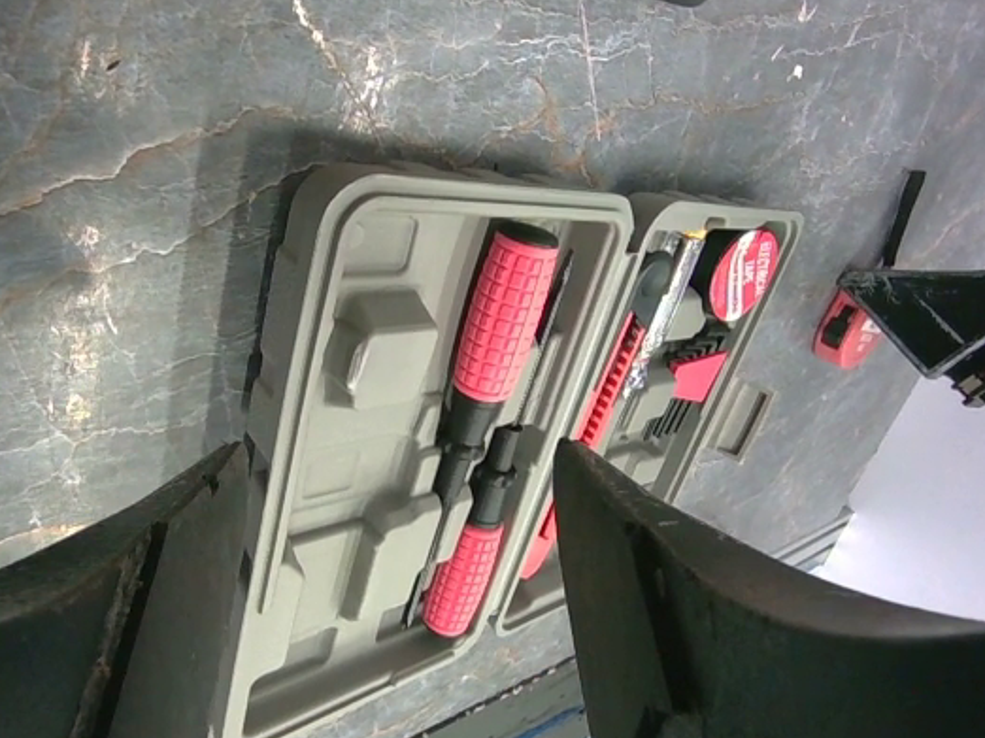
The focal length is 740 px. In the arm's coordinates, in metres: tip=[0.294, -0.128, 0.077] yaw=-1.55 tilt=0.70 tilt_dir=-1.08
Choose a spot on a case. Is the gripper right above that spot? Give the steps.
Case: pixel (361, 344)
Spot straight below the gripper: (283, 361)
Gap right in the image ≈ 0.024 m
Gap up in the image ≈ -0.004 m
Image right, in the arm's axes = (cos(yaw), sin(yaw)) = (cos(-1.55), sin(-1.55)) = (0.021, -1.000)
Image up, in the arm's axes = (-sin(yaw), cos(yaw)) = (1.000, 0.021)
Move = gap right × image right + gap up × image up = 0.024 × (0.021, -1.000) + (-0.004) × (1.000, 0.021) = (-0.003, -0.024) m
Goal = tip + move = (0.294, -0.128) + (-0.003, -0.024) = (0.291, -0.152) m
Distance to move = √((-0.003)² + (-0.024)²) = 0.024 m
Lined up (within 0.02 m)? 0.024 ≥ 0.02, so no
